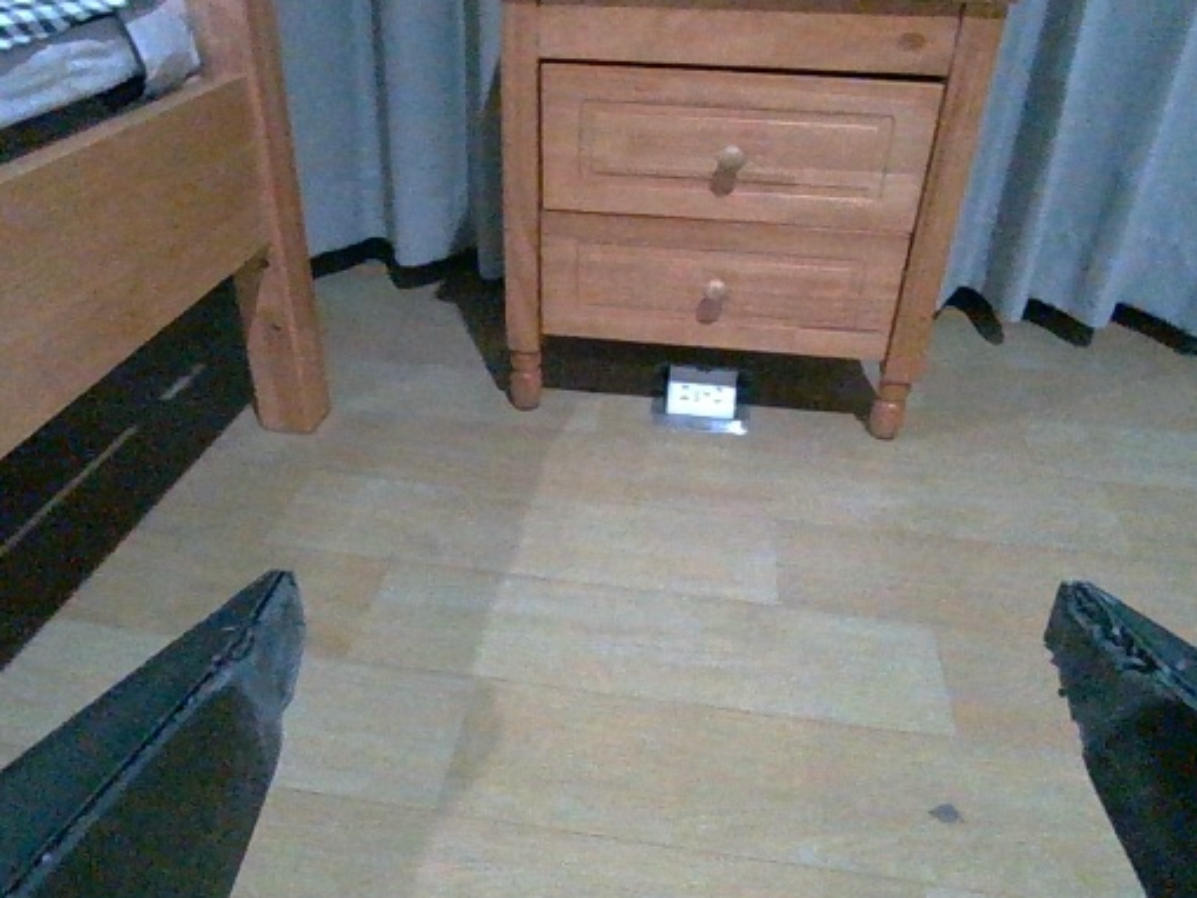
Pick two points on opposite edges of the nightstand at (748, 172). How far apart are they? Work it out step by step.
Actual size ≈ 43.5 cm
Endpoints: (504, 152), (961, 190)
Size in the image = √((961 − 504)² + (190 − 152)²) = 459 px
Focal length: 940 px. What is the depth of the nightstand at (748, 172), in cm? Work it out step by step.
Distance from the camera = focal length × actual size / size in the image = 940 × 43.5 / 459 = 89.1 cm
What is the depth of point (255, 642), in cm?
8.8
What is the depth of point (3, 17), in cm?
60.6
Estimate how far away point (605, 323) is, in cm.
100.0
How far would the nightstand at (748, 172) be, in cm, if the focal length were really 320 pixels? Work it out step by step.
Distance from the camera = focal length × actual size / size in the image = 320 × 43.5 / 459 = 30.3 cm
